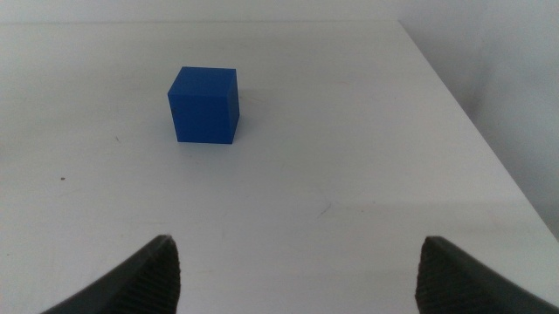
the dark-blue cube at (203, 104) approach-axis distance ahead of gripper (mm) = 233
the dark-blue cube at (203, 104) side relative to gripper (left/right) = left
